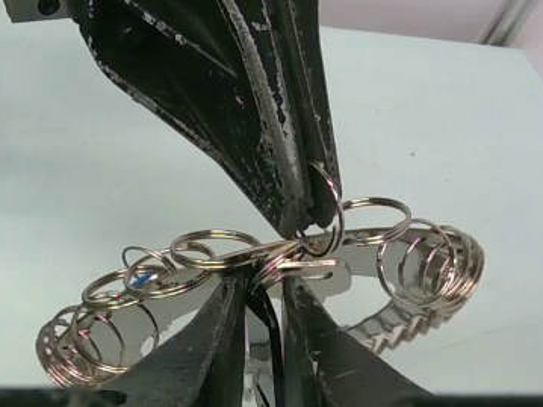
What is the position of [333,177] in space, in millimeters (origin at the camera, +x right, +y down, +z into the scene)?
(14, -6, 138)

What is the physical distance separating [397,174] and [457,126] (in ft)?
0.437

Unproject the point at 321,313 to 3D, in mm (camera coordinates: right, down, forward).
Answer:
(9, 21, 112)

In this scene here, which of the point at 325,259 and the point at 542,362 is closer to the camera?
the point at 325,259

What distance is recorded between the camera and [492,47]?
2.744 ft

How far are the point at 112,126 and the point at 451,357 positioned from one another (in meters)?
0.364

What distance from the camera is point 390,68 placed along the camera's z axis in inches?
29.00

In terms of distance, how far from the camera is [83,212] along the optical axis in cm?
48.4

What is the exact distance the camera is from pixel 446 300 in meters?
0.171

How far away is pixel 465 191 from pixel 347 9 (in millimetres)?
327

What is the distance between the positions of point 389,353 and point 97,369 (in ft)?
1.126

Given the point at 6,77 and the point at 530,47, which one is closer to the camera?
the point at 6,77

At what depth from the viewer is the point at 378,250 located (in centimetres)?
15.5

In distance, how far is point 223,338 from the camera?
101mm

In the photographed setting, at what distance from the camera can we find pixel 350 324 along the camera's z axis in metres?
0.481

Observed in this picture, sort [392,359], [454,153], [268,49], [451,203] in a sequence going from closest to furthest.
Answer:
1. [268,49]
2. [392,359]
3. [451,203]
4. [454,153]

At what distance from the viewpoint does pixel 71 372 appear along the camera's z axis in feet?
0.557
